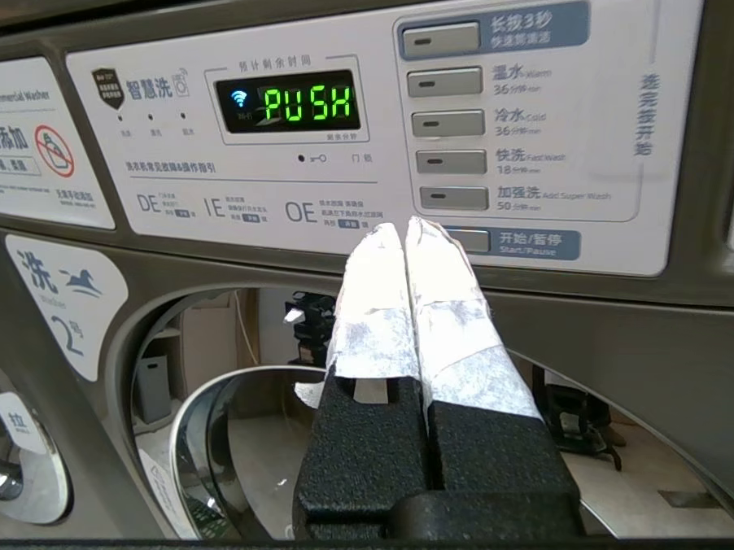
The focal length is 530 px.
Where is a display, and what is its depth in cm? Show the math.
Position in the image: (294, 101)
Edge pixels: (285, 75), (289, 130)
Size in the image = √((289 - 285)² + (130 - 75)²) = 55 px
True size ≈ 2.5 cm
Distance = focal length · true size / size in the image = 530 · 2.5 / 55 = 24.1 cm
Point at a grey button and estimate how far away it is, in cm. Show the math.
Position in the image: (442, 40)
Edge pixels: (403, 43), (478, 37)
Size in the image = √((478 - 403)² + (43 - 37)²) = 75 px
True size ≈ 2.9 cm
Distance = focal length · true size / size in the image = 530 · 2.9 / 75 = 20.5 cm
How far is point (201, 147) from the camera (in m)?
0.281
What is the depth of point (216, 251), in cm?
32.0
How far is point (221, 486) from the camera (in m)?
0.557
